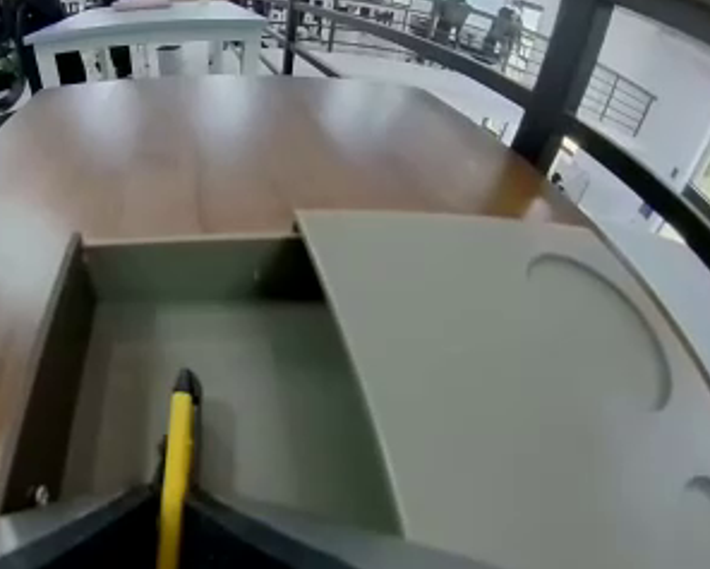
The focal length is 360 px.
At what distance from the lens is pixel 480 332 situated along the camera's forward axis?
0.447ft

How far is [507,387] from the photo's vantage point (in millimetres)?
122

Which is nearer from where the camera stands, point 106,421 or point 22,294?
point 106,421

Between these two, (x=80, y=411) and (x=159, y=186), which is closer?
(x=80, y=411)

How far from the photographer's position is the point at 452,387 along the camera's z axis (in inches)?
4.50

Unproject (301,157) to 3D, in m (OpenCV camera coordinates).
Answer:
(-0.042, -0.114, 0.324)

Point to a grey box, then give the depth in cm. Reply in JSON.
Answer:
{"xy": [171, 342], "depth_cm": 14.0}

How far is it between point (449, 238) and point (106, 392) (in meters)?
0.160

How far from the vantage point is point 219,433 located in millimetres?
121

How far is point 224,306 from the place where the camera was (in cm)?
16.3

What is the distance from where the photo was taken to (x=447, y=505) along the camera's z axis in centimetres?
8.8

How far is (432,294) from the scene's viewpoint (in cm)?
14.3

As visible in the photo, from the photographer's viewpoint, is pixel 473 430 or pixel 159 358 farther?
pixel 159 358

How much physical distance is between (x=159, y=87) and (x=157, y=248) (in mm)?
415

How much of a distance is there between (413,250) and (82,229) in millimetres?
191

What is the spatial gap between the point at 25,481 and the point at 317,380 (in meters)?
0.116

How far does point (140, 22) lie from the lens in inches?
36.82

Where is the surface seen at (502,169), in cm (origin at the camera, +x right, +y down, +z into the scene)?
(16.9, -12.5, 43.2)
